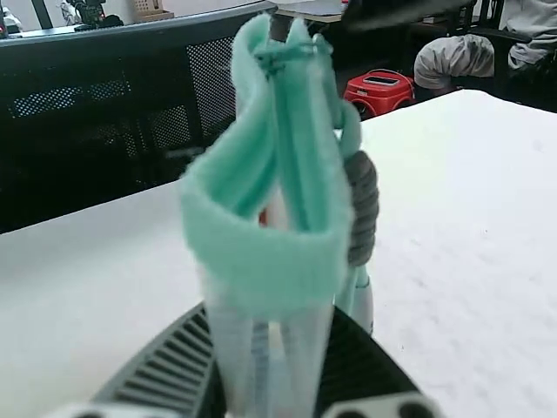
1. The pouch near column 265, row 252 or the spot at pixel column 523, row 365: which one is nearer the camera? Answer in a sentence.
Of the pouch near column 265, row 252 and the spot at pixel column 523, row 365, the one in front from the camera's view is the pouch near column 265, row 252.
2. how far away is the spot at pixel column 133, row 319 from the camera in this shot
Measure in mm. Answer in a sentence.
The spot at pixel column 133, row 319 lies at roughly 284 millimeters from the camera.
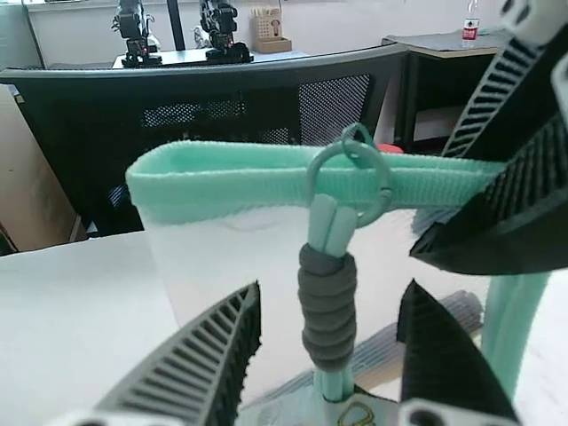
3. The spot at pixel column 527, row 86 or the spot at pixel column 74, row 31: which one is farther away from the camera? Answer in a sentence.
Between the spot at pixel column 527, row 86 and the spot at pixel column 74, row 31, the object deeper in the scene is the spot at pixel column 74, row 31.
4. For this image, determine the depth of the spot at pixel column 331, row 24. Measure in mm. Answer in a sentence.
The range from the camera to the spot at pixel column 331, row 24 is 2063 millimeters.
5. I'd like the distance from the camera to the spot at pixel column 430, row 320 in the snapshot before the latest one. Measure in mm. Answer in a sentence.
The camera sees the spot at pixel column 430, row 320 in the snapshot before the latest one at a depth of 270 millimeters.
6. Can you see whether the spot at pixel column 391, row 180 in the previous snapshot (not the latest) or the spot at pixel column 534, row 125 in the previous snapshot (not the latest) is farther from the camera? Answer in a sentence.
Depth comparison of the spot at pixel column 391, row 180 in the previous snapshot (not the latest) and the spot at pixel column 534, row 125 in the previous snapshot (not the latest): the farther is the spot at pixel column 534, row 125 in the previous snapshot (not the latest).
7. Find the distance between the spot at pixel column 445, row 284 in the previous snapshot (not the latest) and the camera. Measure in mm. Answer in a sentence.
The depth at the spot at pixel column 445, row 284 in the previous snapshot (not the latest) is 293 millimeters.
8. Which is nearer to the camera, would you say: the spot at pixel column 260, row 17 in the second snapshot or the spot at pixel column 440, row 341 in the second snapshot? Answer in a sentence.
The nearer to the camera, of the spot at pixel column 260, row 17 in the second snapshot and the spot at pixel column 440, row 341 in the second snapshot, is the spot at pixel column 440, row 341 in the second snapshot.
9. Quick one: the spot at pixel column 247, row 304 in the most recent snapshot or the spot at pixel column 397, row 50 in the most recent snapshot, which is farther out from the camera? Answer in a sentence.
Of the spot at pixel column 397, row 50 in the most recent snapshot and the spot at pixel column 247, row 304 in the most recent snapshot, the one with the larger depth is the spot at pixel column 397, row 50 in the most recent snapshot.
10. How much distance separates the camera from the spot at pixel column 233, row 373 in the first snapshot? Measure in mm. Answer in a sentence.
Measured from the camera, the spot at pixel column 233, row 373 in the first snapshot is 132 millimeters away.
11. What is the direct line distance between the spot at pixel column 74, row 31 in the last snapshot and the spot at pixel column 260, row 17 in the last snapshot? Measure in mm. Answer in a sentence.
A string stretched from the spot at pixel column 74, row 31 in the last snapshot to the spot at pixel column 260, row 17 in the last snapshot would measure 836 millimeters.
